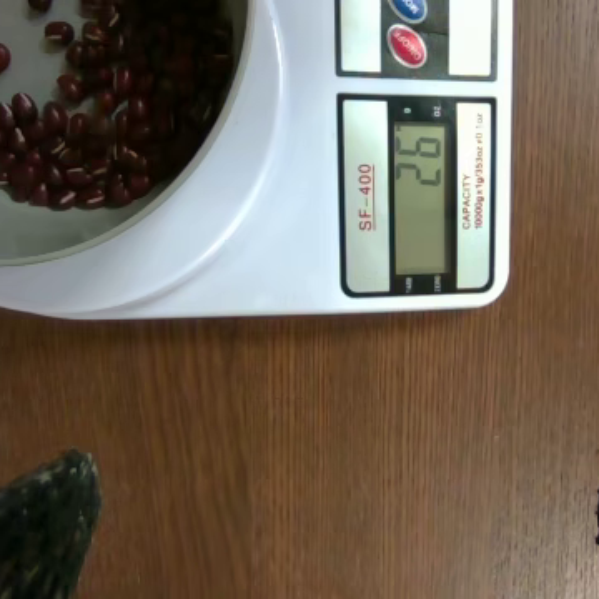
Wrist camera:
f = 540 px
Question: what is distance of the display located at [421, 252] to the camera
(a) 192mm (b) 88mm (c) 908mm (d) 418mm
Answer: a

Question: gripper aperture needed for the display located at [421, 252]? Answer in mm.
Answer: 18mm

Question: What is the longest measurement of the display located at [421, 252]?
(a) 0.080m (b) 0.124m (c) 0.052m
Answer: c

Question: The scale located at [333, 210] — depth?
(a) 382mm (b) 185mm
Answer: b

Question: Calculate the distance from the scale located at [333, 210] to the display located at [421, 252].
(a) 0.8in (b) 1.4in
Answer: b

